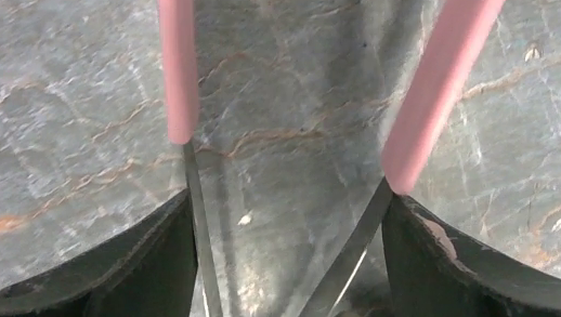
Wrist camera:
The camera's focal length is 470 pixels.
Question: i need the depth for the point at (456, 123)
Round it.
Answer: 6in.

Question: Judging by depth only, is the point at (419, 208) nearer to the viewer than the point at (222, 290)? (Y/N)
Answer: Y.

Question: Which one's nearer, the point at (222, 305) or the point at (417, 114)?
Answer: The point at (417, 114).

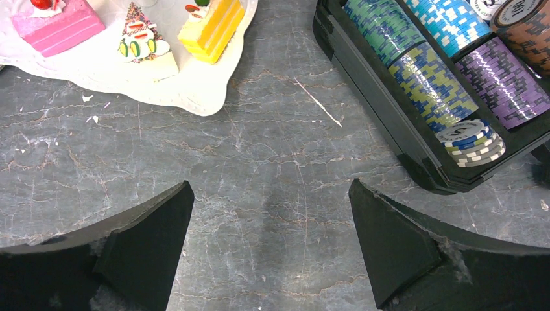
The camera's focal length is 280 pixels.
Question: i need the depth for the tabletop at (259, 149)
Round it.
Answer: 11in.

Question: Judging by depth only, is the point at (149, 66) nearer to the viewer than the point at (421, 64)? (Y/N)
Answer: N.

Question: Which one's nearer, the point at (411, 141) or the point at (258, 49)?
Answer: The point at (411, 141).

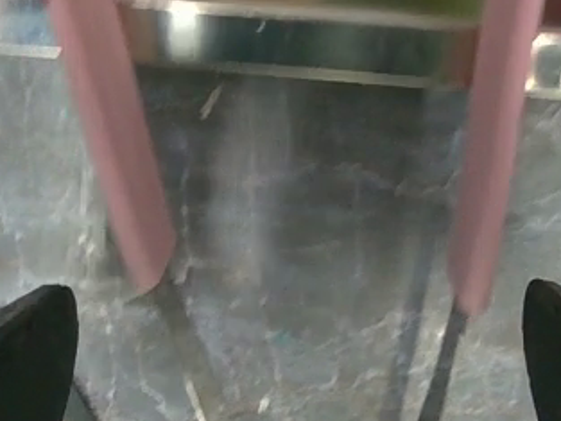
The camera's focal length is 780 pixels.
Question: i need the depth for the point at (463, 418)
Round it.
Answer: 7in.

Question: Judging by depth only, is the point at (99, 357) nearer to the viewer than the point at (282, 60)? (Y/N)
Answer: N.

